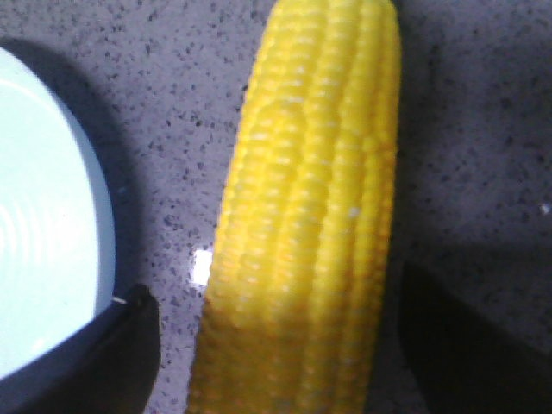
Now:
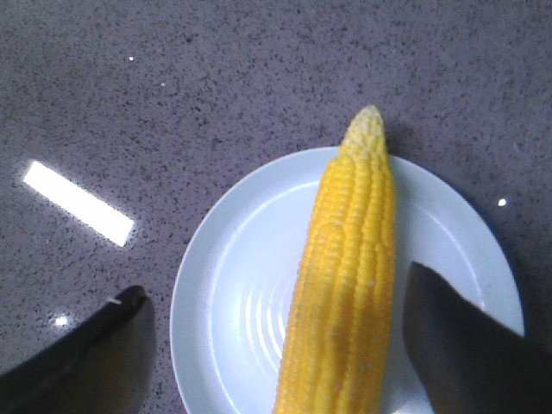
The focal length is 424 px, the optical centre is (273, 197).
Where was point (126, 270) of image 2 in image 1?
out of view
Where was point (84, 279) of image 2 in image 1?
out of view
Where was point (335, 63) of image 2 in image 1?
out of view
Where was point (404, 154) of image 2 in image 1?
out of view
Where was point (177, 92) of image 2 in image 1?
out of view
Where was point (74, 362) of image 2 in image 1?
on the gripper
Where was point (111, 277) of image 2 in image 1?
out of view
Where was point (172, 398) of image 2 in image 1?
out of view
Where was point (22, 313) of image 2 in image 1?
out of view
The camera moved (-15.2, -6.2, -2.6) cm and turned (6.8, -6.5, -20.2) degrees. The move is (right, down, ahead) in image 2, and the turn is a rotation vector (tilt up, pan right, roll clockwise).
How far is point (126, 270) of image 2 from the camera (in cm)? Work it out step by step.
Match in image 1: out of view, so can't triangulate
Depth: about 29.4 cm
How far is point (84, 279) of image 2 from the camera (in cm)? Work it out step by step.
Match in image 1: out of view, so can't triangulate
Depth: about 30.5 cm
